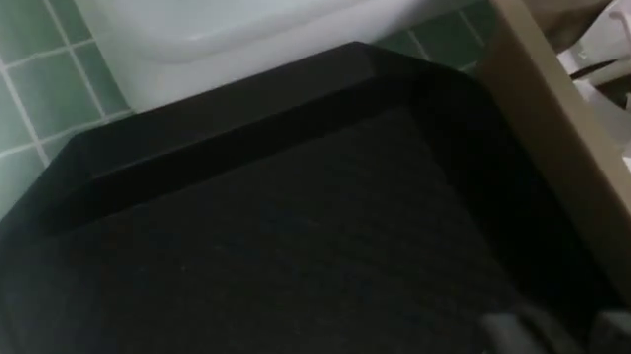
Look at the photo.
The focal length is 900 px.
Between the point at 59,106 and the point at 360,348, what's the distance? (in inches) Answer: 8.0 inches.
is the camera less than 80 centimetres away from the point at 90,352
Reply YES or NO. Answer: YES.
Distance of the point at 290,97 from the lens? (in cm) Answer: 48.1 centimetres.
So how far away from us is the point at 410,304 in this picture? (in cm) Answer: 47.9 centimetres.
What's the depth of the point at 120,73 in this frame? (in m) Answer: 0.464 metres.
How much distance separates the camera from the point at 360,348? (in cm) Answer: 46.2 centimetres.
